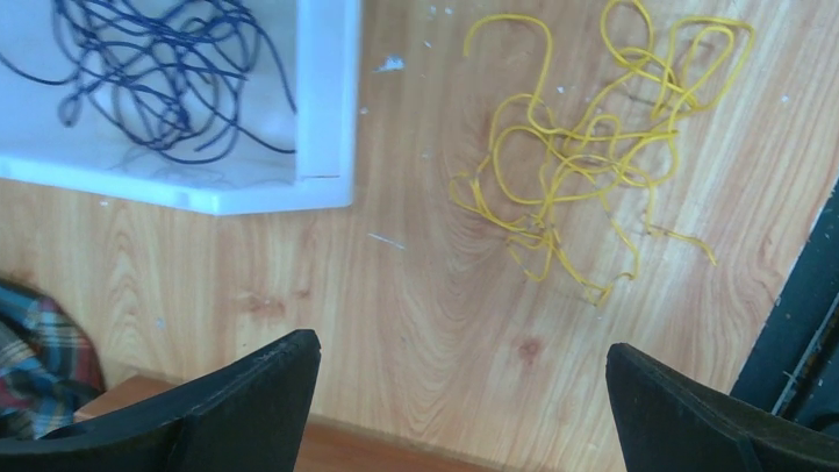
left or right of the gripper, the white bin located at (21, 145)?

Confirmed: left.

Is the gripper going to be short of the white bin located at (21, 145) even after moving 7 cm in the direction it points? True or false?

true

